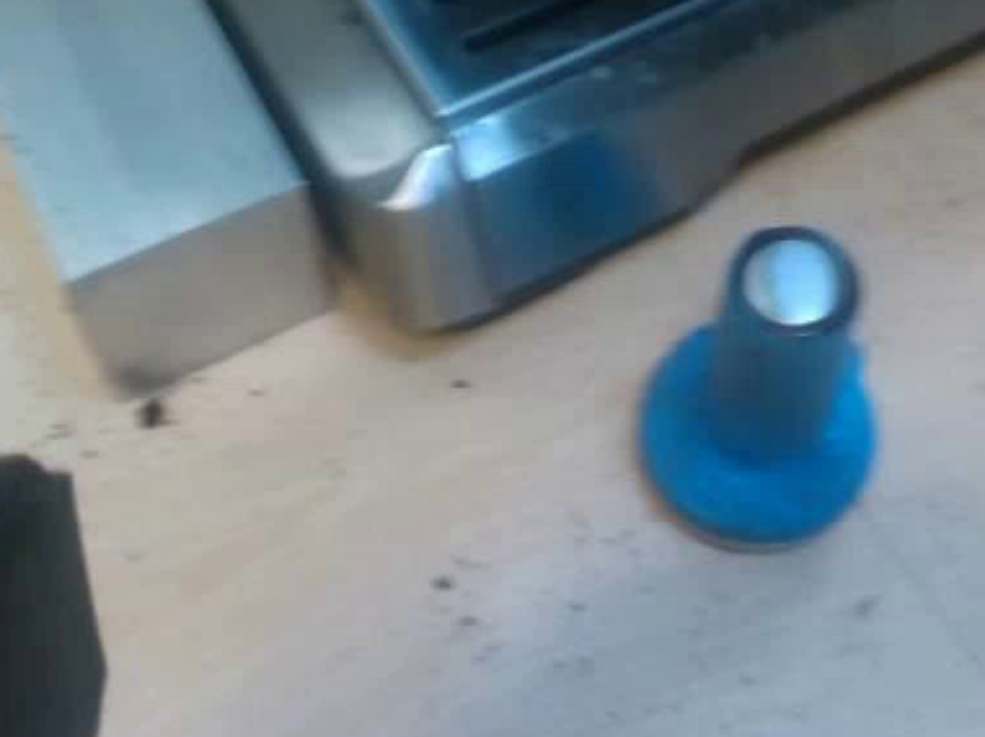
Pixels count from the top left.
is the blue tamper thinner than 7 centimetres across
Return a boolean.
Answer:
true
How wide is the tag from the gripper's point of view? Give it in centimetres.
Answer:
not in the image
